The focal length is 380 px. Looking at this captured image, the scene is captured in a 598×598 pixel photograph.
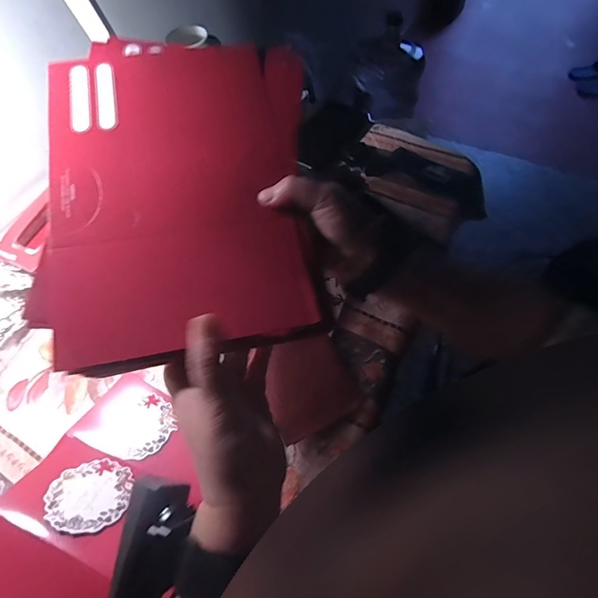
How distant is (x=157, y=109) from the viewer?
0.31 m

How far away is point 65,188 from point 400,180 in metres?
0.45

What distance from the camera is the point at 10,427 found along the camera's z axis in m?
0.42

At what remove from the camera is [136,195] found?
28.2 cm

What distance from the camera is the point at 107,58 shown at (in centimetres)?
32.3

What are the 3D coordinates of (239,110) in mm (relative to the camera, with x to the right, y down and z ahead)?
(-49, -156, 312)

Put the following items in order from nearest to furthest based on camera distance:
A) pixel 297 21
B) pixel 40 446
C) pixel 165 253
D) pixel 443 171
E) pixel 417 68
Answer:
1. pixel 165 253
2. pixel 40 446
3. pixel 443 171
4. pixel 297 21
5. pixel 417 68

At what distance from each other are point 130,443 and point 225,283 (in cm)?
23.3

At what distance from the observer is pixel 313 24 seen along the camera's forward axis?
4.473 ft

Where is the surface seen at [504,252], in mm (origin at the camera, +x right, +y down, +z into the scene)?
(677, -155, 1241)

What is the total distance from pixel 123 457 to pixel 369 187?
1.536ft

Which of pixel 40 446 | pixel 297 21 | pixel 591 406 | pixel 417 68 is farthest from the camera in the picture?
pixel 417 68

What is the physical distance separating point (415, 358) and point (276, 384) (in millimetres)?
159

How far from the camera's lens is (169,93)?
0.32m

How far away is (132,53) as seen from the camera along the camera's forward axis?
32.9cm

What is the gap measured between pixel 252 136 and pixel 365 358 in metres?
0.26

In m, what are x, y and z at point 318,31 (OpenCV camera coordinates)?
(0.070, -0.982, 1.385)

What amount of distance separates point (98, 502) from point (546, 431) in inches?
16.67

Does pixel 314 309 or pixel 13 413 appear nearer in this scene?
pixel 314 309

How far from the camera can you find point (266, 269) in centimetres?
27.4

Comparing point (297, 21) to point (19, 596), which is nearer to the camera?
point (19, 596)

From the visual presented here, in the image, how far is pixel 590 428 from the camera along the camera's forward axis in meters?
0.36

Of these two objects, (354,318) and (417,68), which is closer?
(354,318)
